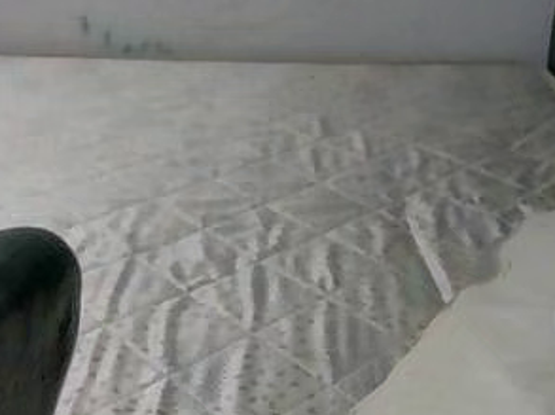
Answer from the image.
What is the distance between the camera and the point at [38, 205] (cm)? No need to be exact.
The point at [38, 205] sits about 95 cm away.
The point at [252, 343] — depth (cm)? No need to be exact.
73 cm.
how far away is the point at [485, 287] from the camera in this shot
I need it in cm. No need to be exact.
Roughly 57 cm.
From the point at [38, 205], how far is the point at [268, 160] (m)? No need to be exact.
Roughly 0.31 m in a straight line.
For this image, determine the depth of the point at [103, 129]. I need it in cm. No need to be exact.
Close to 115 cm.
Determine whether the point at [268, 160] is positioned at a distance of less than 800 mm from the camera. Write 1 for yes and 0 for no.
0
